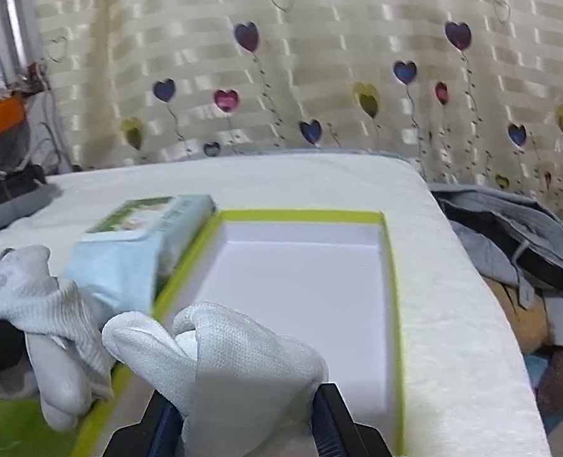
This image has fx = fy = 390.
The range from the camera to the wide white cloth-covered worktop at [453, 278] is 29.9 cm.
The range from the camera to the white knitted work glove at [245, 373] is 9.7 cm.
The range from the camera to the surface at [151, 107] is 71.9 cm.
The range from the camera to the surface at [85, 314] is 13.3 cm.
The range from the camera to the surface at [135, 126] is 73.4 cm.
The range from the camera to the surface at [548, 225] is 59.4 cm.
